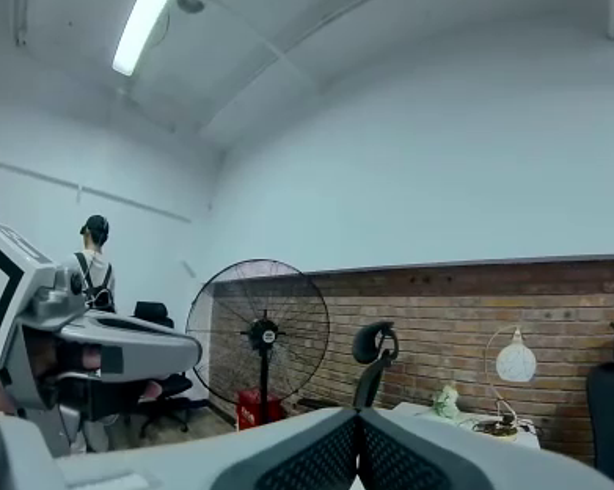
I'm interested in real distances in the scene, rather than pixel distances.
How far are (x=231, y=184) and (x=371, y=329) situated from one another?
238.4cm

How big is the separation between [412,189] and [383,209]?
179 mm

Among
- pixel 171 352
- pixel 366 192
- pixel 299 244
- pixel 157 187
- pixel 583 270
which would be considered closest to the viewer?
pixel 171 352

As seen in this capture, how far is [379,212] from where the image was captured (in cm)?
122.5

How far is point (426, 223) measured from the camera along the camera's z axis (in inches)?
40.05

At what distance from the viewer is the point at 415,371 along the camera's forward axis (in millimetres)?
964

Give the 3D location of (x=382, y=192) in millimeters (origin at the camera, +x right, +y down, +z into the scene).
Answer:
(393, -292, 1245)

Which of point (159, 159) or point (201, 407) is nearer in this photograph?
point (201, 407)

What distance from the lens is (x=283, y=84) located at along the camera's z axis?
208.8 centimetres

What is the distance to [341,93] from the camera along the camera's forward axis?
1.78 meters

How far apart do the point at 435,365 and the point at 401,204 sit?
0.82m

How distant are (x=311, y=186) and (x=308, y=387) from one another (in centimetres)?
136.5

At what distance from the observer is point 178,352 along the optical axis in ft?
0.55

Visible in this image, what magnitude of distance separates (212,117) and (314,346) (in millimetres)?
2614

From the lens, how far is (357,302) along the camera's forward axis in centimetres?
133.0

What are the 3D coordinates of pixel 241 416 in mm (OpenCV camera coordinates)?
(-566, 1263, 1538)

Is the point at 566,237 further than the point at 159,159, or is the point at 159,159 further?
the point at 159,159

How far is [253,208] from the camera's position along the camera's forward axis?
2186mm

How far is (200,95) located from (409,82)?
2057mm

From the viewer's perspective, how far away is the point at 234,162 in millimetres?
2812

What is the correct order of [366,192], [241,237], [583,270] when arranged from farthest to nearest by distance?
[241,237], [366,192], [583,270]

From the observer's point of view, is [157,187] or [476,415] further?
[157,187]

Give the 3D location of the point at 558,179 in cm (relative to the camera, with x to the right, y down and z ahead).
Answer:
(97.4, -32.9, 63.9)
